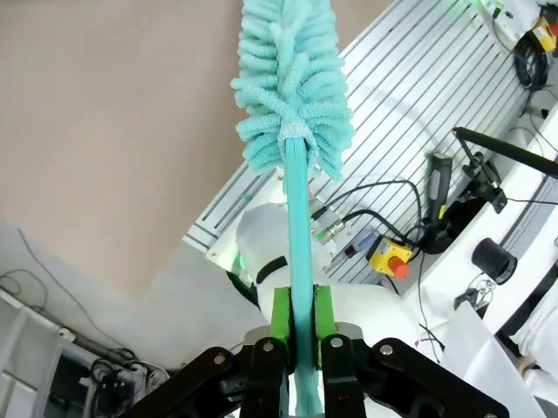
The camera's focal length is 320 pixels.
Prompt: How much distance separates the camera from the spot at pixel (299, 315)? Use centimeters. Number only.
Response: 12.9

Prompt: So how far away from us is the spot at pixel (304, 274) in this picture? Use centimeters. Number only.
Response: 13.1

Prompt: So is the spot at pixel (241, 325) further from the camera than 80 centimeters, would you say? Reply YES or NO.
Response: YES

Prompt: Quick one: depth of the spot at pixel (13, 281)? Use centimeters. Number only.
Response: 127.0

